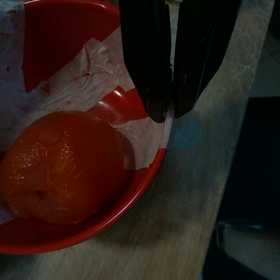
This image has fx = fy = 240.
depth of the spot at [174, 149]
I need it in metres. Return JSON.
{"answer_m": 0.173}
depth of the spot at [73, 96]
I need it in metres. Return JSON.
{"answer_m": 0.159}
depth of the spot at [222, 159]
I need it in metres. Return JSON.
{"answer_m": 0.166}
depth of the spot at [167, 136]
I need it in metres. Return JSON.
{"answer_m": 0.104}
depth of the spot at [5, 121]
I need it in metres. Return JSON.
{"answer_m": 0.163}
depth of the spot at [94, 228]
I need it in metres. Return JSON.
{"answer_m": 0.105}
